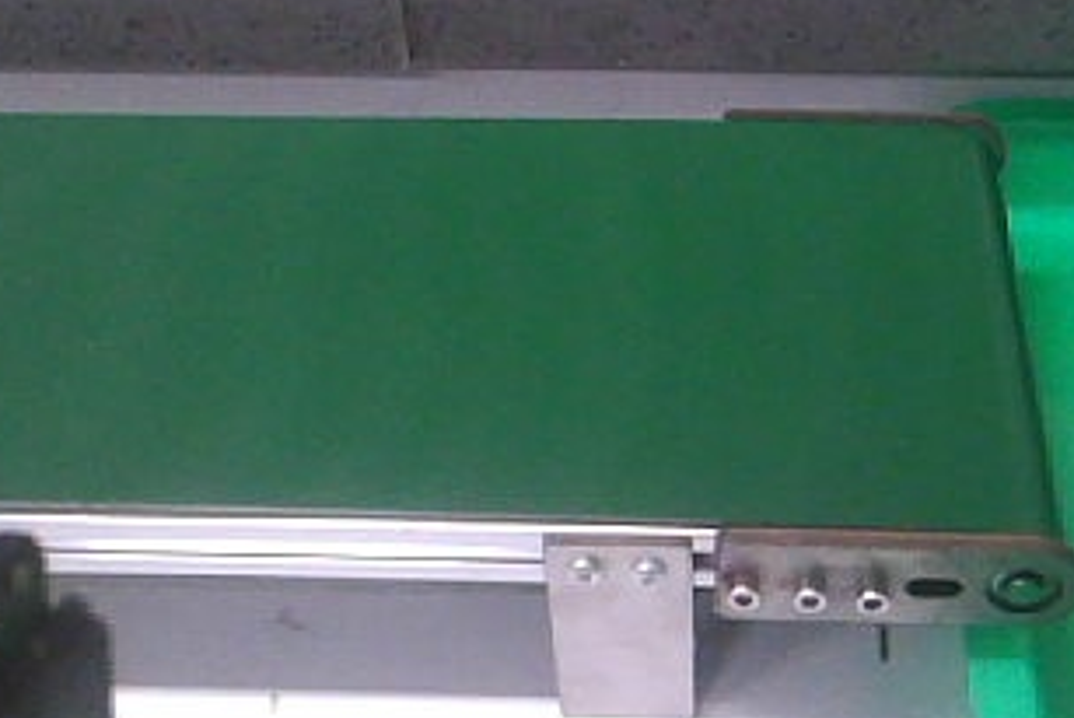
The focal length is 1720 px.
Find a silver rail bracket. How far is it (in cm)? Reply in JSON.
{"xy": [624, 593], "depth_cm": 39.6}
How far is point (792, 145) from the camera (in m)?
0.49
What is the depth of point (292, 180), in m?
0.48
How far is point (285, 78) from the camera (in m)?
0.55
